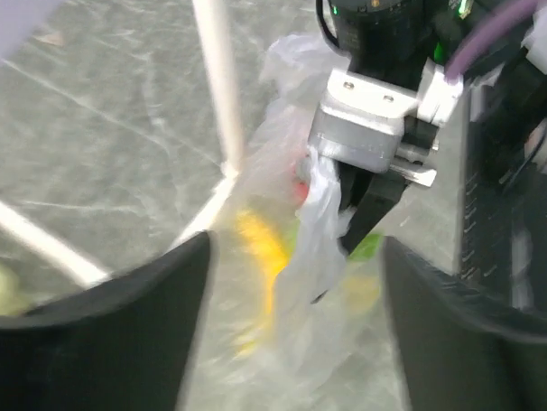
In the left-right direction, how far is the plastic bag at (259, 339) from the fingers? Round it.
left 5 cm
